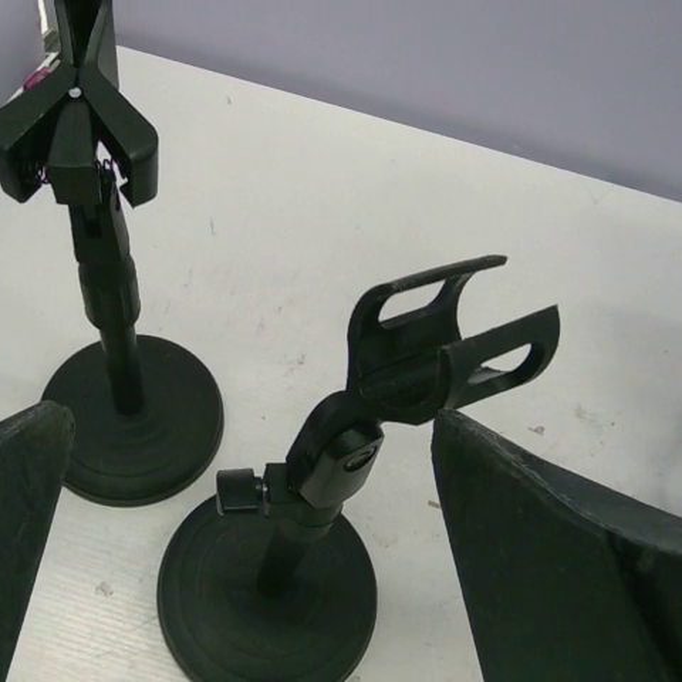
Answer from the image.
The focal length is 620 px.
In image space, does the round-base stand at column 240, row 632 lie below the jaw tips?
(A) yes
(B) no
A
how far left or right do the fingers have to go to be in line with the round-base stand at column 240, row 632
9 millimeters to the left.
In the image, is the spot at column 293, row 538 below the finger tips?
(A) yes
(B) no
A
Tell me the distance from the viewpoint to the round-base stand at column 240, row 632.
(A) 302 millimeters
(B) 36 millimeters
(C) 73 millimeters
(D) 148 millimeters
A
